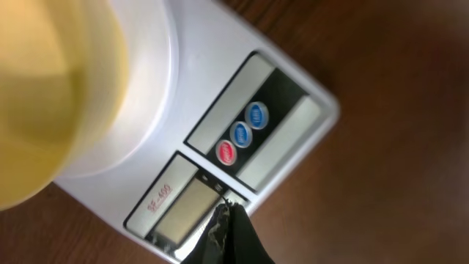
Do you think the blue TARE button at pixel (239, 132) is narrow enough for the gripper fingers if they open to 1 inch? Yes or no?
yes
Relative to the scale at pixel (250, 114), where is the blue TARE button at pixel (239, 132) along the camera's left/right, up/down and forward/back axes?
left by 0.2 inches, down by 0.4 inches, forward by 0.1 inches
